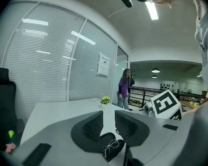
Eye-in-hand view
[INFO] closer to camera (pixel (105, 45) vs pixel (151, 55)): pixel (105, 45)
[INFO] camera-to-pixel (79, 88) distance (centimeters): 88
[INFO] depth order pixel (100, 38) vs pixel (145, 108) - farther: pixel (100, 38)
